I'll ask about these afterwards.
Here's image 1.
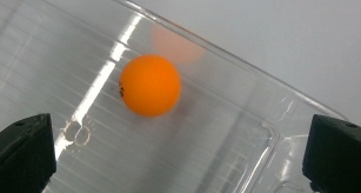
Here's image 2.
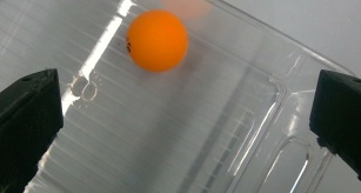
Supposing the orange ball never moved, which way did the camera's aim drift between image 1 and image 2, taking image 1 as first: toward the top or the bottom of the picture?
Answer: the bottom
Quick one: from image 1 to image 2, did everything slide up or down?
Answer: up
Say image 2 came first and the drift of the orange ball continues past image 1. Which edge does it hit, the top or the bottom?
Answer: the bottom
